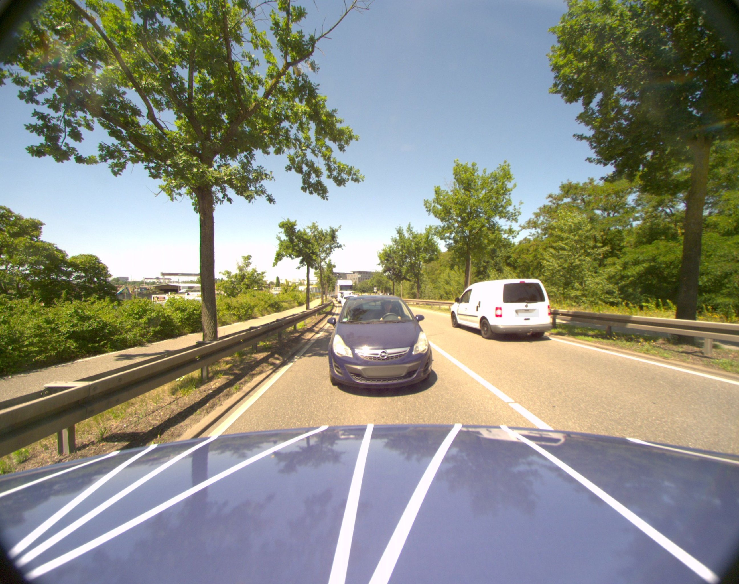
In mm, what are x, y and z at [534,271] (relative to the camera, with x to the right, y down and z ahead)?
(22468, -3282, 35596)

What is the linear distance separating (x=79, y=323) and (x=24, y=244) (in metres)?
6.19

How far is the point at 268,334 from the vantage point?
20.5 ft

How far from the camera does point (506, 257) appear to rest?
42.4 m

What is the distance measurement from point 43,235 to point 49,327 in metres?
9.33

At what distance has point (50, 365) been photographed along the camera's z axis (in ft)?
17.1

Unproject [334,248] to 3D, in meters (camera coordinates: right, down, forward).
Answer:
(-4.19, -5.35, 29.75)

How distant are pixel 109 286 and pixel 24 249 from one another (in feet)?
13.8

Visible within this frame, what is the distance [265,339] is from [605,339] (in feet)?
30.4

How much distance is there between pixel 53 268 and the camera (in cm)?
997

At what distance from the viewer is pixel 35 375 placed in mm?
4913

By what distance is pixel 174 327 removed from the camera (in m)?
8.61

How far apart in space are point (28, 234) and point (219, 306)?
22.7 ft

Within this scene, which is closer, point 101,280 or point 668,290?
point 101,280

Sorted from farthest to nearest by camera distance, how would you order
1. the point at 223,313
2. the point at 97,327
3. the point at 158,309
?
the point at 223,313 → the point at 158,309 → the point at 97,327

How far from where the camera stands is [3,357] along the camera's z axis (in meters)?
4.46

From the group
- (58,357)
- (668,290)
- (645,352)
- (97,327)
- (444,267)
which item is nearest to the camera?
(58,357)

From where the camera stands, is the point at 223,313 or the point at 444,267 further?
the point at 444,267

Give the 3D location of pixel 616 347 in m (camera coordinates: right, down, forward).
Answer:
(6.12, 1.30, 6.47)

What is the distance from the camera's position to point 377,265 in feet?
138

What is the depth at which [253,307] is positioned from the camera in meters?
16.6

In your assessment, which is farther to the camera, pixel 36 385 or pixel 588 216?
pixel 588 216

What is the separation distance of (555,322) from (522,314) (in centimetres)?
73
